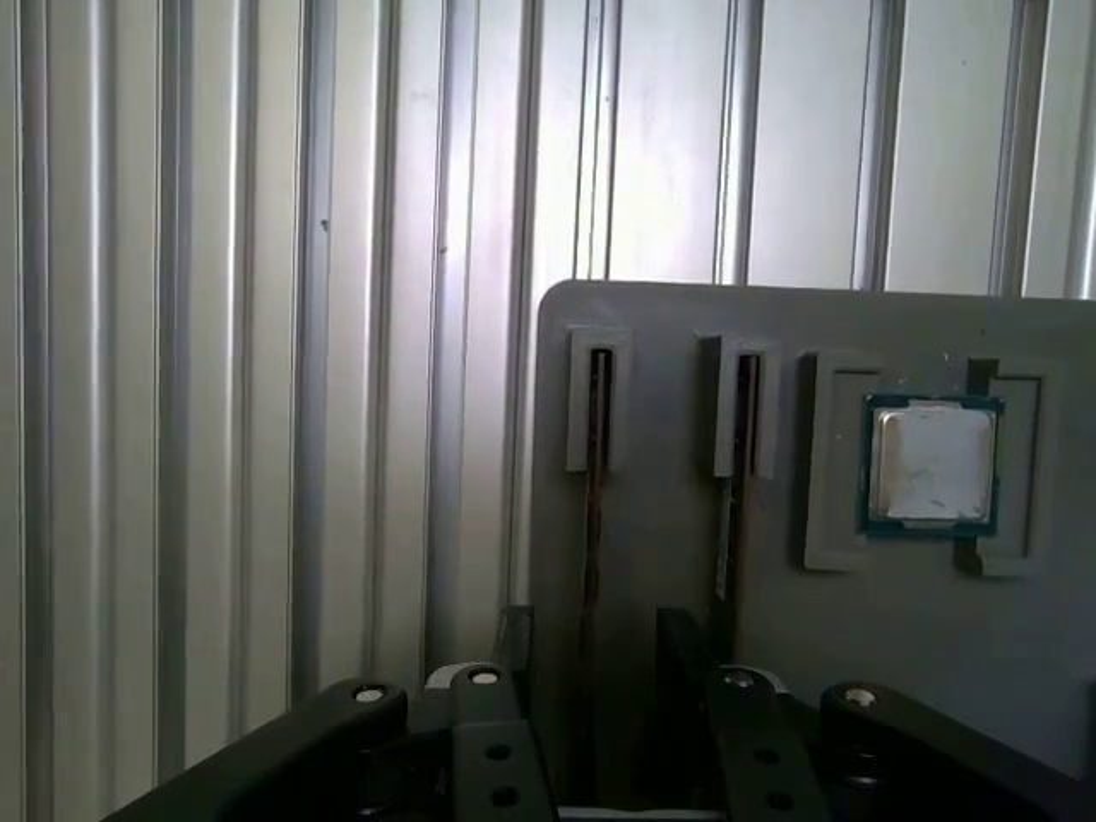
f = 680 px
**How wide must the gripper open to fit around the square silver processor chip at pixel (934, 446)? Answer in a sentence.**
The real-world width of the square silver processor chip at pixel (934, 446) is close to 1.3 in.

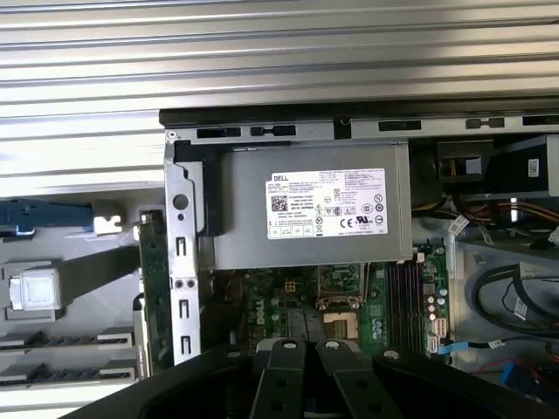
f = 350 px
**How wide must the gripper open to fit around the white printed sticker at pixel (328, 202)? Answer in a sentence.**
The real-world width of the white printed sticker at pixel (328, 202) is close to 1.6 in.

